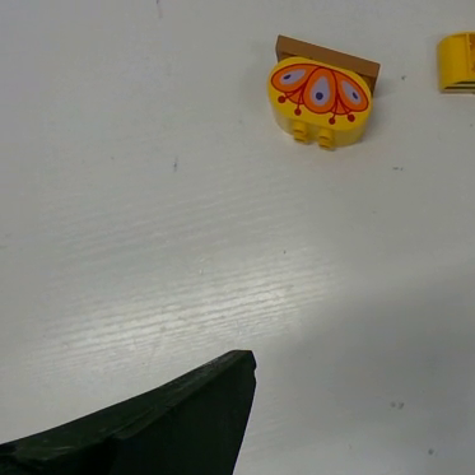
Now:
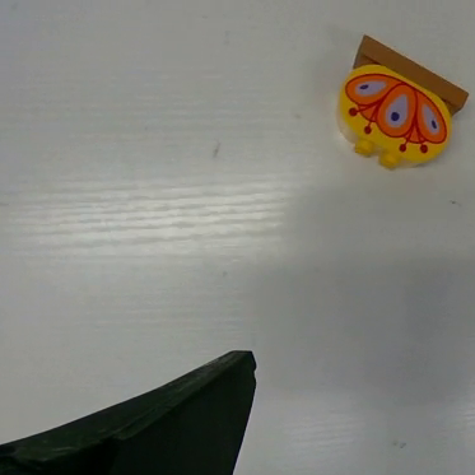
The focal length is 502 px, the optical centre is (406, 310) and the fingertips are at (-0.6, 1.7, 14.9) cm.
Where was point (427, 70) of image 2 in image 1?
[338, 52]
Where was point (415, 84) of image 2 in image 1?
[331, 66]
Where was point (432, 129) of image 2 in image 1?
[354, 100]
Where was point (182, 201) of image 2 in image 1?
[154, 219]
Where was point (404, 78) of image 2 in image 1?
[320, 62]
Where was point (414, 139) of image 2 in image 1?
[340, 111]
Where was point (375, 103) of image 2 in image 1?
[299, 89]
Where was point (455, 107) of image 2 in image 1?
[371, 79]
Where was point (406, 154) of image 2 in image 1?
[337, 126]
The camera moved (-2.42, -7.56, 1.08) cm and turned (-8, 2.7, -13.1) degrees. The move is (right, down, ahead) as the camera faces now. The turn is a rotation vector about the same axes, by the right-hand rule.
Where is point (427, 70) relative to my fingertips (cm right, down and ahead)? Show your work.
Same point in image 1: (338, 52)
Lens distortion: small
Without the rotation = (338, 52) rotated by (8, -2.7, 13.1) degrees = (381, -58)
Shift in y = -58 − 70 = -128 px
Pixels from centre = -58 − 310 = -368 px
Depth = (focal length × move down − pixels from centre × move ahead) / shift = (502 × (-7.56) − (-368) × 1.08) / (-128) = (-3795.12 − (-397.44)) / (-128) = -3397.68 / (-128) = 26.5 cm
Right of the camera = (x − centre x) × depth / focal length = (427 − 406) × 26.5 / 502 = 1.1 cm
Down from the camera = (y − centre y) × depth / focal length = (70 − 310) × 26.5 / 502 = -12.7 cm
Offset = (right, down, depth) − fingertips = (1.1, -12.7, 26.5) − (-0.6, 1.7, 14.9) = (1.7, -14.4, 11.6) cm
Would the fingertips close on that exact spot? no
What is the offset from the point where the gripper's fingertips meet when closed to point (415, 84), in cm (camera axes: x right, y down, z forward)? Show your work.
Same point in image 1: (331, 66)
Lens distortion: small
Without the rotation = (331, 66) rotated by (8, -2.7, 13.1) degrees = (371, -44)
Shift in y = -44 − 84 = -128 px
Pixels from centre = -44 − 310 = -354 px
Depth = (focal length × move down − pixels from centre × move ahead) / shift = (502 × (-7.56) − (-354) × 1.08) / (-128) = (-3795.12 − (-382.32)) / (-128) = -3412.8 / (-128) = 26.7 cm
Right of the camera = (x − centre x) × depth / focal length = (415 − 406) × 26.7 / 502 = 0.5 cm
Down from the camera = (y − centre y) × depth / focal length = (84 − 310) × 26.7 / 502 = -12.0 cm
Offset = (right, down, depth) − fingertips = (0.5, -12.0, 26.7) − (-0.6, 1.7, 14.9) = (1.1, -13.7, 11.8) cm
Would the fingertips close on that exact spot? no
